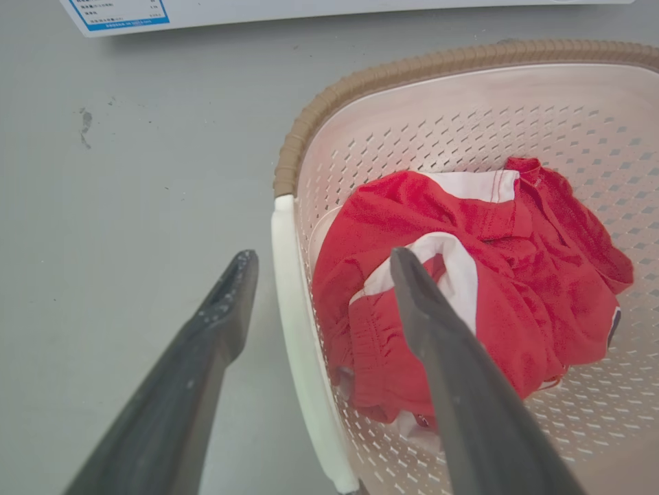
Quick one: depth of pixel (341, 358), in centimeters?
24 cm
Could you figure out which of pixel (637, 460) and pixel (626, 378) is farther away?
pixel (626, 378)
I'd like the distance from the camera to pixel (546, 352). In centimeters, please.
21 cm
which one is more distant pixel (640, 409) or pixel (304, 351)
pixel (640, 409)
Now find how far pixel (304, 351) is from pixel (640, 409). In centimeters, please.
23 cm
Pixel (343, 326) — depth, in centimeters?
24 cm
